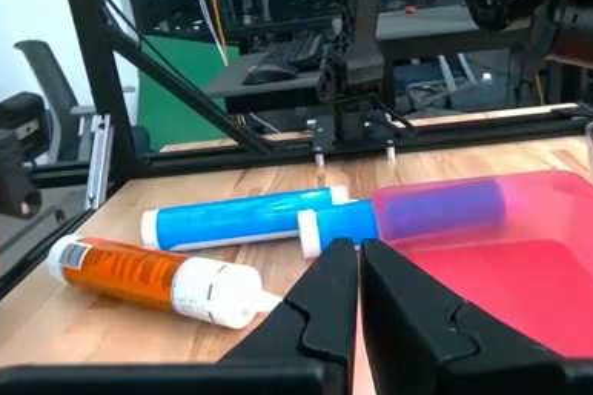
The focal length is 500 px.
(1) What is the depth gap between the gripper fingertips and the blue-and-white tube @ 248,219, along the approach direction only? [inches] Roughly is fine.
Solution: Approx. 14 in
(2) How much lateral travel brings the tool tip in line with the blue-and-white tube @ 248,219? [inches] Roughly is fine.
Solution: 3 in to the left
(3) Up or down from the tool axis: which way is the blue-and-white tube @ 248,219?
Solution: Down
